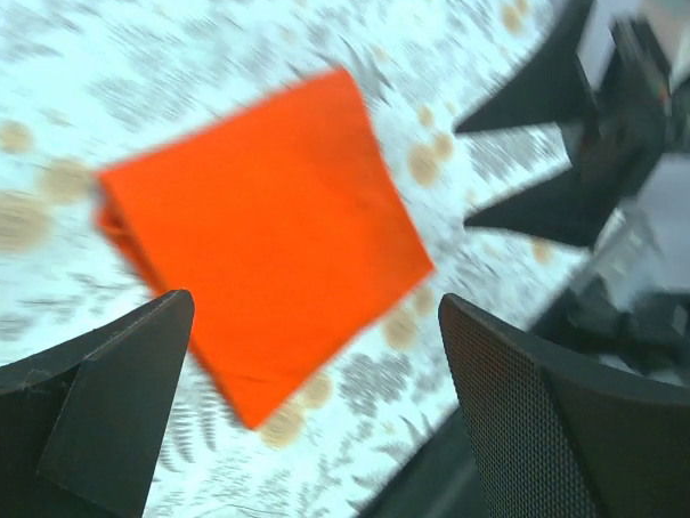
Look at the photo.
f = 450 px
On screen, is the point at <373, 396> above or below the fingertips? below
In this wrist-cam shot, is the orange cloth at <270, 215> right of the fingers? no
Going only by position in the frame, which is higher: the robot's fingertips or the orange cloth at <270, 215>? the orange cloth at <270, 215>
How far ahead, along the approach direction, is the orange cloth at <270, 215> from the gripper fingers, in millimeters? 161 millimeters
